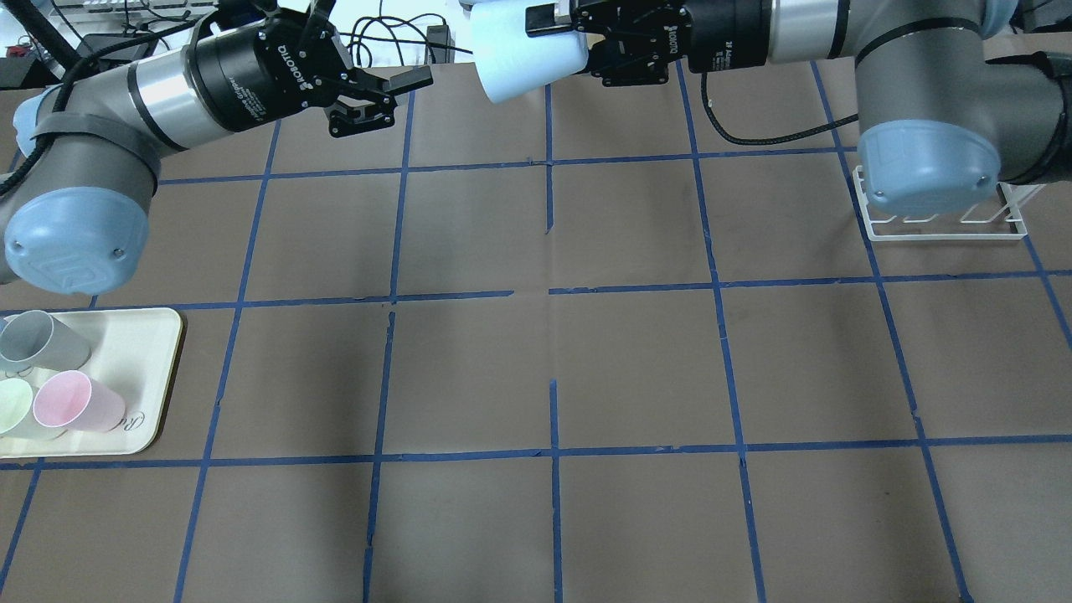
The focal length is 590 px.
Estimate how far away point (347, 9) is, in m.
1.269
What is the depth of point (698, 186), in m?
0.948
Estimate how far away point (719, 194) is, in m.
0.938
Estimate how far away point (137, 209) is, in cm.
43.3
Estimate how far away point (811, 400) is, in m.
0.797
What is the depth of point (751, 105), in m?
1.007
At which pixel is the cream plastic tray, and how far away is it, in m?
(135, 348), 0.876 m
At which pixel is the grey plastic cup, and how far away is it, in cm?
(33, 336), 84.3 cm
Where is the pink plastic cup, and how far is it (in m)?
(65, 399), 0.812 m
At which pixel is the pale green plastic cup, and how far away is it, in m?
(16, 396), 0.807 m
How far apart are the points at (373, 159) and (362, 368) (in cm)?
37.1
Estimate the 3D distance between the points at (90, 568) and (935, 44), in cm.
104.8
